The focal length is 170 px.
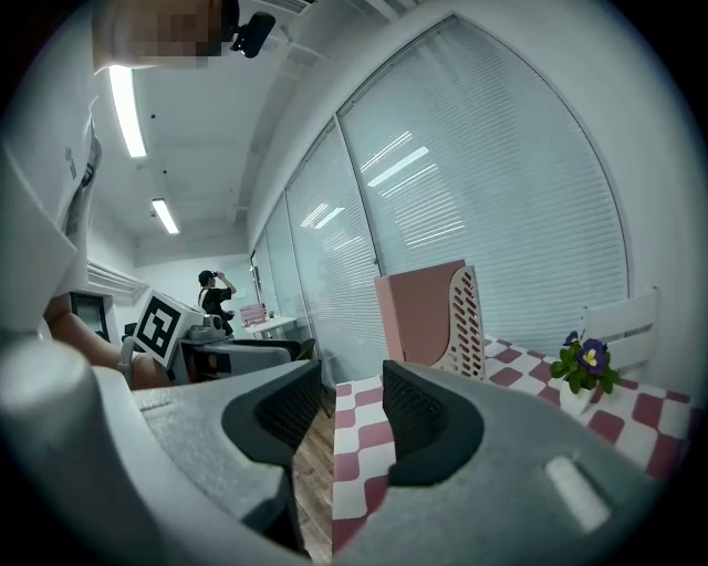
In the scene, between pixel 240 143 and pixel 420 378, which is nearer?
pixel 420 378

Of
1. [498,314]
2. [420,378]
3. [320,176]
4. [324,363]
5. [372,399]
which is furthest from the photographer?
[324,363]

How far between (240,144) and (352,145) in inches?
88.96

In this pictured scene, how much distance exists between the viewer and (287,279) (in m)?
2.110

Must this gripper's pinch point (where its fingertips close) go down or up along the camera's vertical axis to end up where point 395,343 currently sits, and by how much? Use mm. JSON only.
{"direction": "down", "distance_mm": 64}

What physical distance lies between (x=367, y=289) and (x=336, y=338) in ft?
2.095

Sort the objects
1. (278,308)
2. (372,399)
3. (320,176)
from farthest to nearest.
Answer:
(278,308), (320,176), (372,399)

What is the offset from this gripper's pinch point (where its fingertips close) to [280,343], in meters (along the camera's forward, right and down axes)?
(0.072, -0.078, 0.019)

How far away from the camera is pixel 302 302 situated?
1.844 meters

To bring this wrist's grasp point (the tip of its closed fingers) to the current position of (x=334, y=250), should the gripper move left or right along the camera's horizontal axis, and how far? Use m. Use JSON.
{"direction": "left", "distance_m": 0.138}

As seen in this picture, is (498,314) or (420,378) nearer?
(420,378)

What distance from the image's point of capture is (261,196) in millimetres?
2509

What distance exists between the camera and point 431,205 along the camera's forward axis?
26.13 inches

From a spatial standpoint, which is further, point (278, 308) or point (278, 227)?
point (278, 308)

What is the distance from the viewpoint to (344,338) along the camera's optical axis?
52.35 inches

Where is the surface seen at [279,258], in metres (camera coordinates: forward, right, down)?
(2.247, -1.057, -0.331)

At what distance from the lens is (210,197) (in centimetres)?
260.6

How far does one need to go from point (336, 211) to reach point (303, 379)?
1.211 meters

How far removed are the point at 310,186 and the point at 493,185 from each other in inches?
55.76

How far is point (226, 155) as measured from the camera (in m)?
1.904

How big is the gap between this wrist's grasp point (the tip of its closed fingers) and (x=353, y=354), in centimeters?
128.0

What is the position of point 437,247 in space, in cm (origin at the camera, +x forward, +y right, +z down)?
(68.4, 36.7, -15.1)

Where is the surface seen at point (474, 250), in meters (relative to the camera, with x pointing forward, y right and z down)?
(0.570, 0.471, -0.122)

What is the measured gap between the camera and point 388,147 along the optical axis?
75.3cm

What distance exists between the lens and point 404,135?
670 millimetres

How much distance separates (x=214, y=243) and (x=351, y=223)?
164.06 inches

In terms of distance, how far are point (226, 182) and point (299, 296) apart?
2774mm
